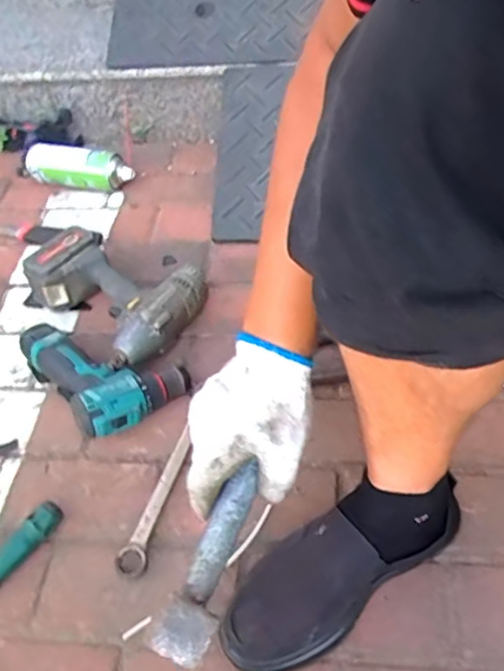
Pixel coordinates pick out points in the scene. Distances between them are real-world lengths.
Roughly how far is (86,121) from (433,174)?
100.3 centimetres

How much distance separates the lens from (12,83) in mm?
1087

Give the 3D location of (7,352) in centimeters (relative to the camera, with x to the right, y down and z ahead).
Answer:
(-33.9, 2.5, 79.9)

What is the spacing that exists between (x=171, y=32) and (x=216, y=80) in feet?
0.39

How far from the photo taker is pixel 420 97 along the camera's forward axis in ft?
0.77

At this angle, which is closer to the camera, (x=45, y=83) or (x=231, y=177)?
(x=231, y=177)

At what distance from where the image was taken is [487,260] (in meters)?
0.25

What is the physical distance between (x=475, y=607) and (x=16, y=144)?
43.34 inches

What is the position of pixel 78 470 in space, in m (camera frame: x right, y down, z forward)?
(-0.201, 0.157, 0.658)

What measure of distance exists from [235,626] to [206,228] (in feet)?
2.16

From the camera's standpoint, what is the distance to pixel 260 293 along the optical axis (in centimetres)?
45.1

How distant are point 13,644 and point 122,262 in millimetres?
544

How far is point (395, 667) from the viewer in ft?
1.62

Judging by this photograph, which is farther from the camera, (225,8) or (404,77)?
(225,8)

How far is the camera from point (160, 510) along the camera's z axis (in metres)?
0.61

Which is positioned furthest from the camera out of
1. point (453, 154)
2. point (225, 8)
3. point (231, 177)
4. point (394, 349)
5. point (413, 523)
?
point (225, 8)

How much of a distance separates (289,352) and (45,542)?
0.36 metres

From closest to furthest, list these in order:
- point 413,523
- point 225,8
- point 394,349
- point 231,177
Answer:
point 394,349 → point 413,523 → point 231,177 → point 225,8

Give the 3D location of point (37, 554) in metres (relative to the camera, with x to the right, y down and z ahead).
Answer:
(-0.226, 0.231, 0.591)

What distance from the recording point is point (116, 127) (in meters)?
1.12

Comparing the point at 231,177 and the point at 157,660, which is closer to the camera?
the point at 157,660

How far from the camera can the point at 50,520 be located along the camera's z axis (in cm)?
59.5

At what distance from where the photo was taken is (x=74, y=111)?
109.6 centimetres
